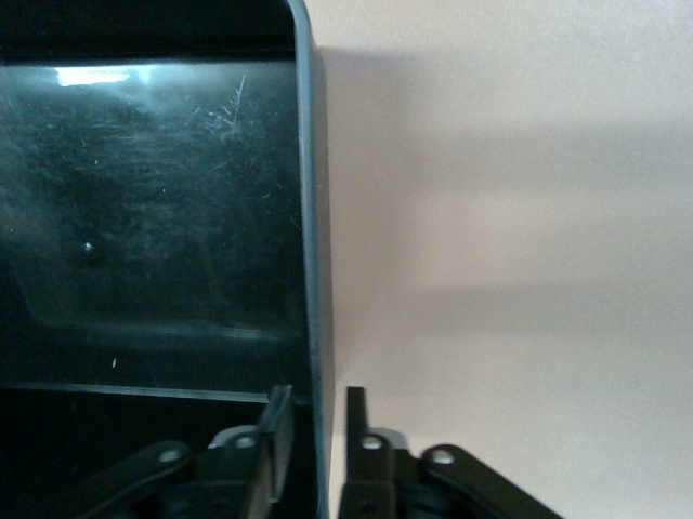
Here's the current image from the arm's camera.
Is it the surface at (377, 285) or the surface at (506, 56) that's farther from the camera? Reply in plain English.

Farther: the surface at (377, 285)

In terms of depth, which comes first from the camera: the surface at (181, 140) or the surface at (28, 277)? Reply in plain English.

The nearer one is the surface at (181, 140).

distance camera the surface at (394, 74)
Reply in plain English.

It's 8.4 inches away.

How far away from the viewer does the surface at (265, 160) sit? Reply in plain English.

Approximately 9.2 inches.

